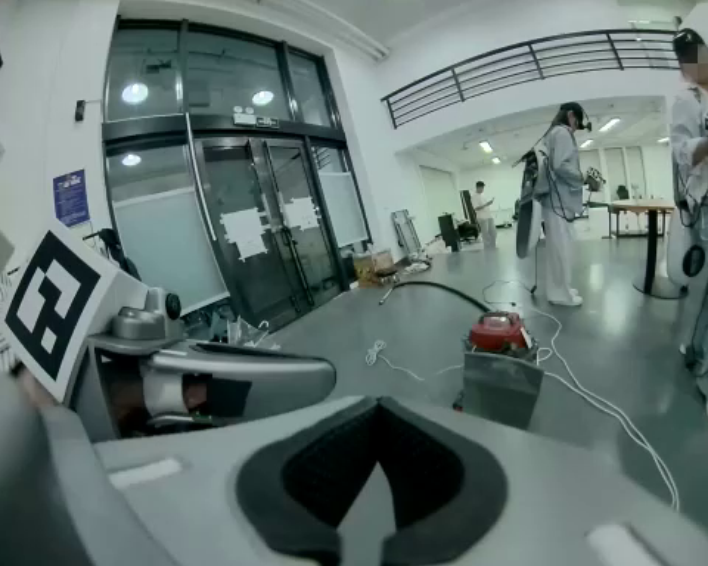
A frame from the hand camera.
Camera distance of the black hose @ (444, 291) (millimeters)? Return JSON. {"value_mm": 2401}
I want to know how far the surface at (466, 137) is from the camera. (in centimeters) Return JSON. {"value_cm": 393}
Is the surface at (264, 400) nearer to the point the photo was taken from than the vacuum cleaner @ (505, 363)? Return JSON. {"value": true}
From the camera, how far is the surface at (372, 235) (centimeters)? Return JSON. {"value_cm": 396}
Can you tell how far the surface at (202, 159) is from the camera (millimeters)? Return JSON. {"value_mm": 2047}
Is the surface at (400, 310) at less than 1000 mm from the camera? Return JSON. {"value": false}
